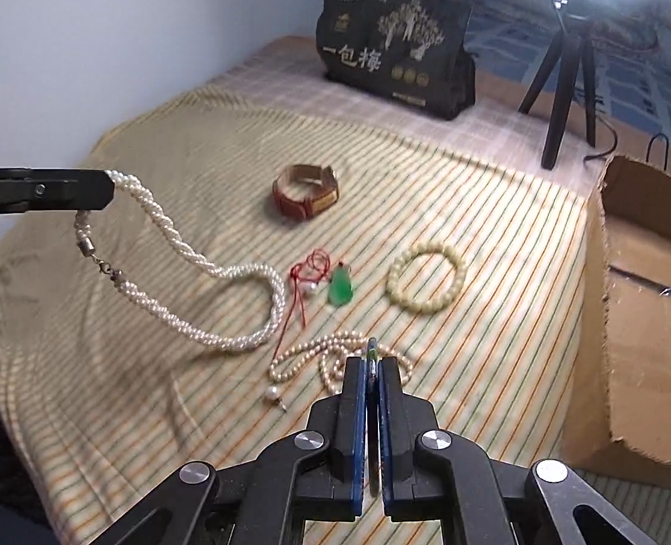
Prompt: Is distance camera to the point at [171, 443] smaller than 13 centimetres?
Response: No

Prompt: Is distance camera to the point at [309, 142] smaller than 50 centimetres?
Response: Yes

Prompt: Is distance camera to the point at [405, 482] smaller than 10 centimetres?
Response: Yes

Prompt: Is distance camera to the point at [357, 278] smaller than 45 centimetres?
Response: Yes

